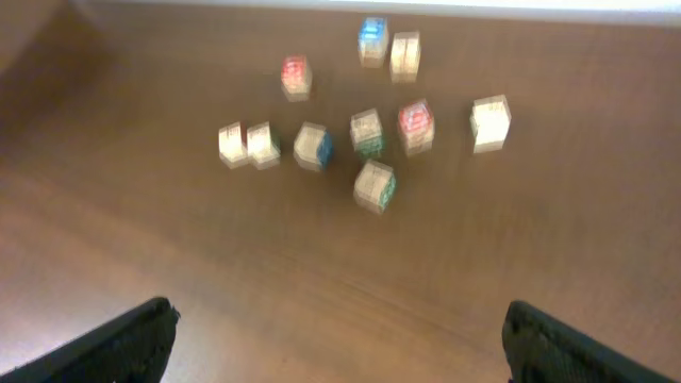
As for the surface at column 667, row 227 and the surface at column 586, row 98, the farther away is the surface at column 586, row 98.
In this image, the depth of the surface at column 94, row 280 is roughly 434 mm.
The straight-line distance between the surface at column 557, row 64 and the surface at column 156, row 21 is 682 mm.
